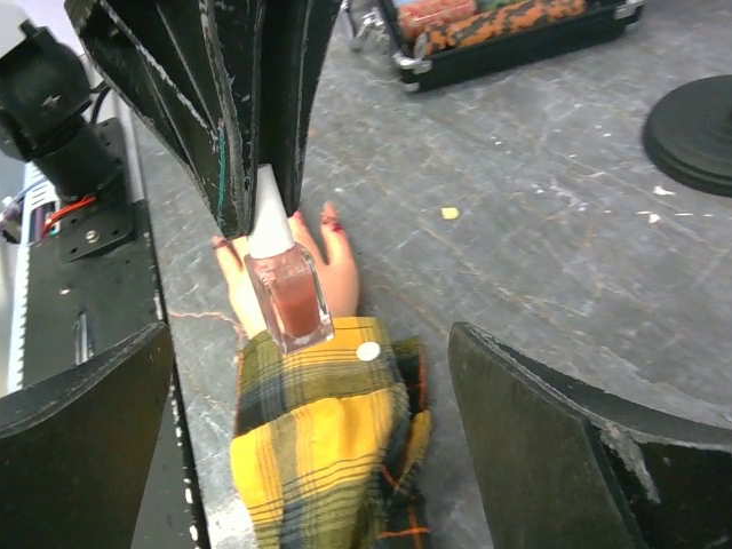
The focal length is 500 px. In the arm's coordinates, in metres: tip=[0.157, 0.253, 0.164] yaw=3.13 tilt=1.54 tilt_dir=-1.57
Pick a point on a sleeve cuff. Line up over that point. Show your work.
Sleeve cuff: pixel (325, 423)
Going straight down, the gripper lands at: (362, 440)
Offset right in the picture: about -0.018 m
Offset up in the picture: about 0.012 m
Picture right, in the arm's axes = (cos(yaw), sin(yaw)) = (cos(3.13), sin(3.13)) = (-1.000, 0.012)
Picture up, in the arm's axes = (-sin(yaw), cos(yaw)) = (-0.012, -1.000)
Move = offset right * picture right + offset up * picture up = -0.018 * (-1.000, 0.012) + 0.012 * (-0.012, -1.000) = (0.018, -0.012) m
Target = tip + move = (0.157, 0.253) + (0.018, -0.012) = (0.175, 0.241) m
Distance to move = sqrt(0.018^2 + (-0.012)^2) = 0.022 m
Lined up already (within 0.02 m)? 0.022 >= 0.02, so no
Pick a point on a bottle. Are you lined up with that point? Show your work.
Bottle: pixel (291, 295)
Going straight down, the gripper lands at: (362, 440)
Offset right in the picture: about -0.008 m
Offset up in the picture: about 0.019 m
Picture right, in the arm's axes = (cos(yaw), sin(yaw)) = (cos(3.13), sin(3.13)) = (-1.000, 0.012)
Picture up, in the arm's axes = (-sin(yaw), cos(yaw)) = (-0.012, -1.000)
Move = offset right * picture right + offset up * picture up = -0.008 * (-1.000, 0.012) + 0.019 * (-0.012, -1.000) = (0.008, -0.019) m
Target = tip + move = (0.157, 0.253) + (0.008, -0.019) = (0.165, 0.234) m
Distance to move = sqrt(0.008^2 + (-0.019)^2) = 0.021 m
Lined up (within 0.02 m)? 0.021 >= 0.02, so no
